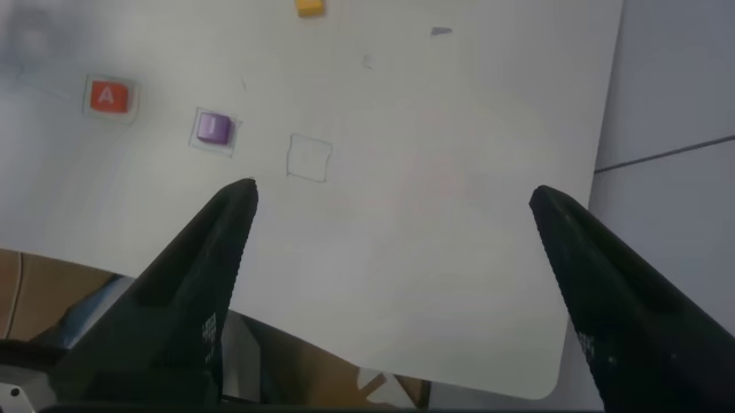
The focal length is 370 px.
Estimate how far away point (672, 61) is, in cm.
42.1
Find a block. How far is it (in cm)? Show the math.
Position in the image: (108, 98)
Edge pixels: (108, 113), (110, 82)
Apparent size = sqrt((110 - 108)^2 + (113 - 82)^2) = 31 px
Physical size ≈ 3.3 cm
Distance from the camera = focal length * physical size / apparent size = 370 * 3.3 / 31 = 39.4 cm
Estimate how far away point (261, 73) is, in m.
0.437
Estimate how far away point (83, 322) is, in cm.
83.7
